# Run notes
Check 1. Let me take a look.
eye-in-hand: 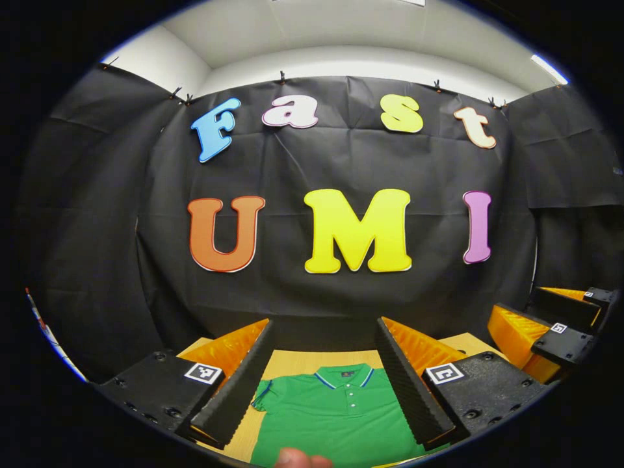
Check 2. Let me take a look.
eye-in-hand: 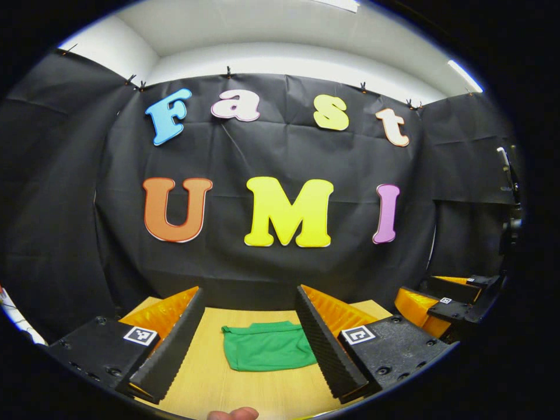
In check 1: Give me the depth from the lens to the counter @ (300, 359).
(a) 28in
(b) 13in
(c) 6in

b

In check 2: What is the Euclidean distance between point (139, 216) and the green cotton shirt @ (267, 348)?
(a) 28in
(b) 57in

a

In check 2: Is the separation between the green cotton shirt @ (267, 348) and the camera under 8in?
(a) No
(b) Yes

a

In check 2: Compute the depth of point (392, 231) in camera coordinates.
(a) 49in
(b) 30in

b

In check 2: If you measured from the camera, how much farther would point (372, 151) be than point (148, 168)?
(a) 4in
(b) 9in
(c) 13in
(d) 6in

d

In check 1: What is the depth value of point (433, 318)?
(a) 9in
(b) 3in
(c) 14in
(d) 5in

c

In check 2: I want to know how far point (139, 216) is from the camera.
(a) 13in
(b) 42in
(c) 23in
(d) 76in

c

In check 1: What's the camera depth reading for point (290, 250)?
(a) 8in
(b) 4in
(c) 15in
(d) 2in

c

